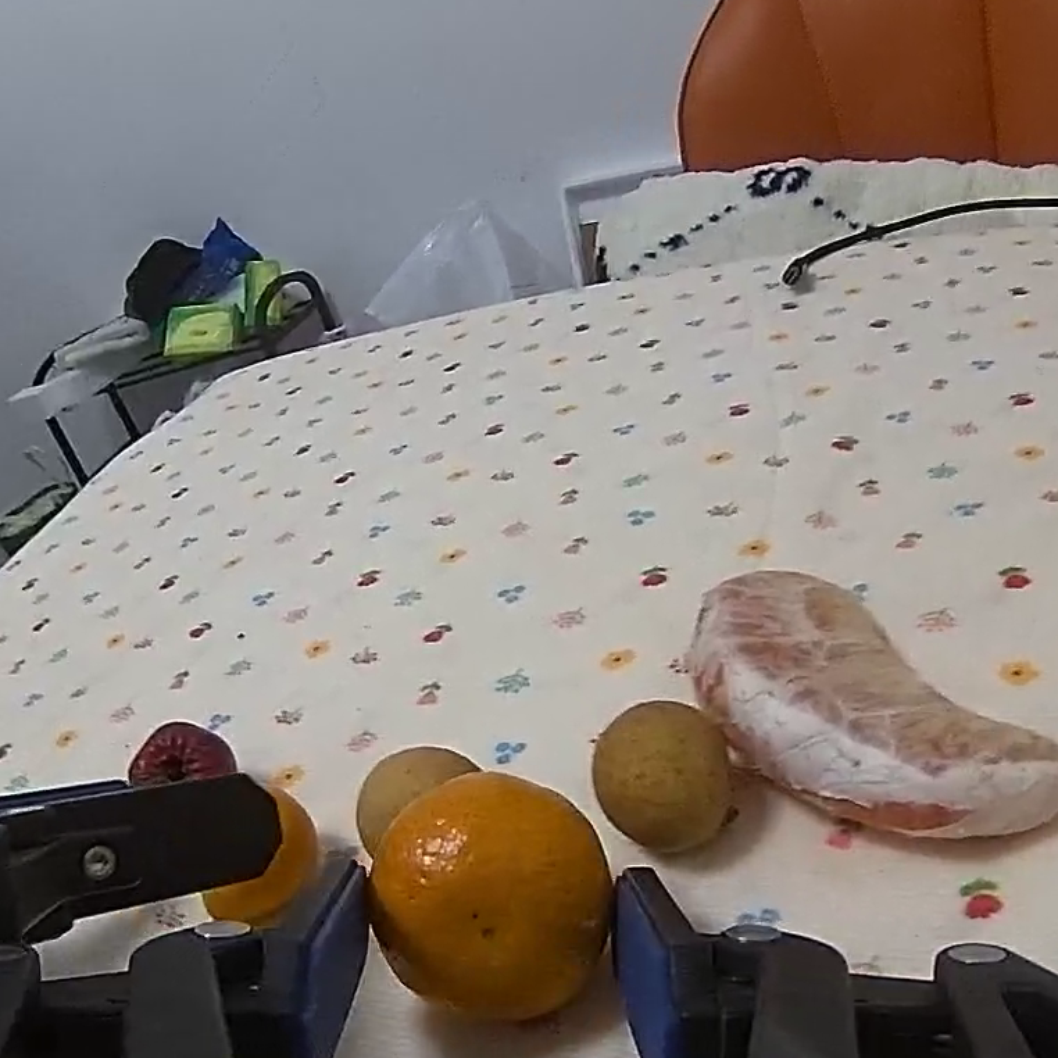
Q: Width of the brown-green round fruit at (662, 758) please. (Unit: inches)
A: 0.9 inches
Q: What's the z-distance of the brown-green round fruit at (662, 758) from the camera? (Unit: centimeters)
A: 17.3 centimeters
